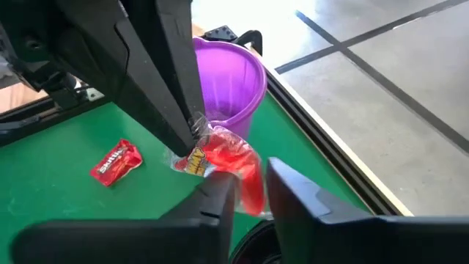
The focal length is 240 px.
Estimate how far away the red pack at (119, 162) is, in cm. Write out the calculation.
True size ≈ 7.8 cm
Edges: (101, 182), (135, 146)
Size in the image = √((135 - 101)² + (182 - 146)²) = 50 px
Distance from the camera = focal length · true size / size in the image = 240 · 7.8 / 50 = 37.4 cm
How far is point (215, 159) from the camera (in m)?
0.096
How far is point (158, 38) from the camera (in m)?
0.093
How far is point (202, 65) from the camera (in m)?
0.384
